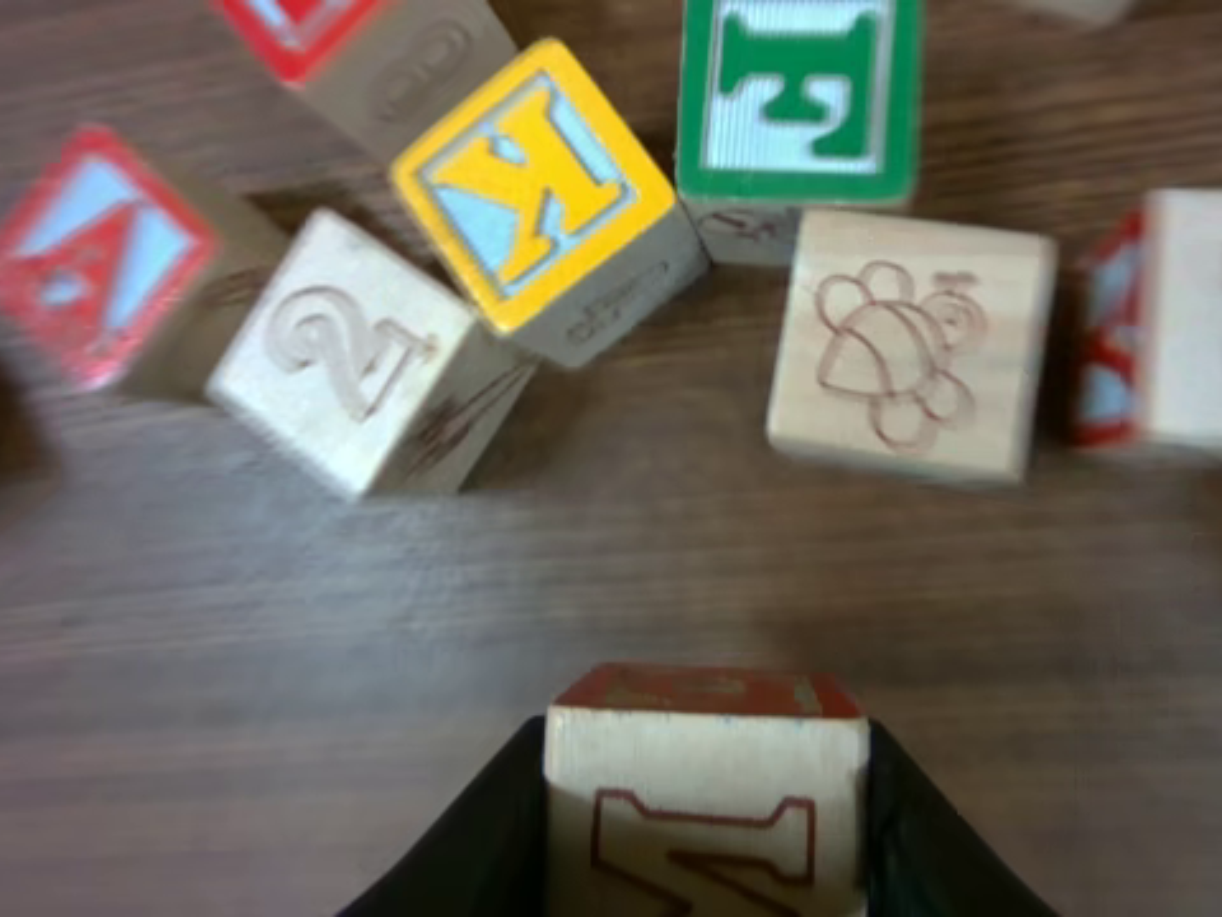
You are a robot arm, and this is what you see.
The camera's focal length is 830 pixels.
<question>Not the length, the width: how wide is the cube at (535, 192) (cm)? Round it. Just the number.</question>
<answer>3</answer>
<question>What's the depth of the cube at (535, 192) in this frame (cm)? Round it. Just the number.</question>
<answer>11</answer>
